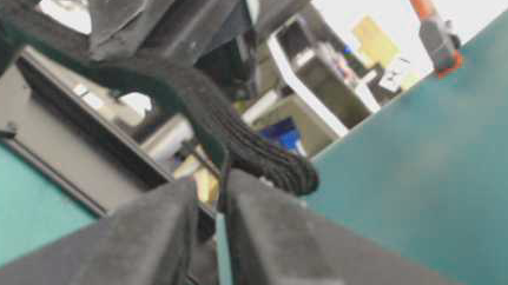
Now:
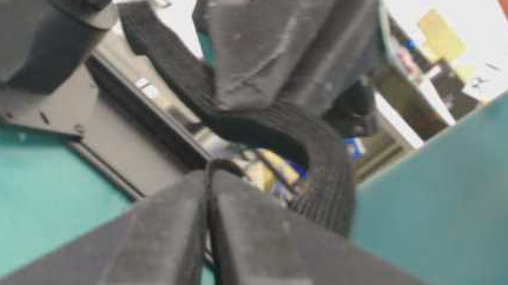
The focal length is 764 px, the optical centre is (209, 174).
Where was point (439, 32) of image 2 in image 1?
[373, 38]
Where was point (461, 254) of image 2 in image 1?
[378, 232]
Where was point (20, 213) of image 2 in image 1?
out of view
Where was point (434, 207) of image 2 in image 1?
[354, 192]
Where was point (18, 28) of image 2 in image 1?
out of view
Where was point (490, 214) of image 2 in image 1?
[404, 194]
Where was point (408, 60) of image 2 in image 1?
[343, 65]
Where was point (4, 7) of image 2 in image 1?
out of view
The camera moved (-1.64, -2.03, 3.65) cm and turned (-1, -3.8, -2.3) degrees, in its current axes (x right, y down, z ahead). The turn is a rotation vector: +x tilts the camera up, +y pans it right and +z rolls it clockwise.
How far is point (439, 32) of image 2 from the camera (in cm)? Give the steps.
Match in image 1: (373, 38)
Lens distortion: small
Corrected for the turn = (373, 38) rotated by (1, 3.8, 2.3) degrees = (433, 30)
Shift in x = 433 - 439 = -6 px, too small to triangulate
Estimated depth ≈ 342.4 cm
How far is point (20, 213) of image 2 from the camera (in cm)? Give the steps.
Match in image 1: out of view, so can't triangulate
Estimated depth ≈ 51.5 cm
